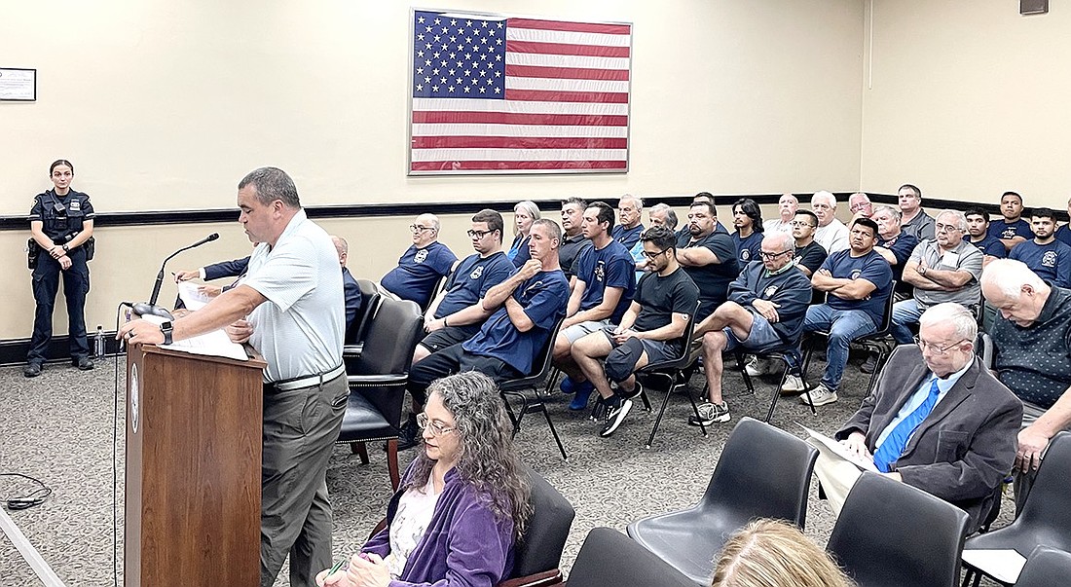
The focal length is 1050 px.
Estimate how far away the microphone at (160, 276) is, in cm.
342.7
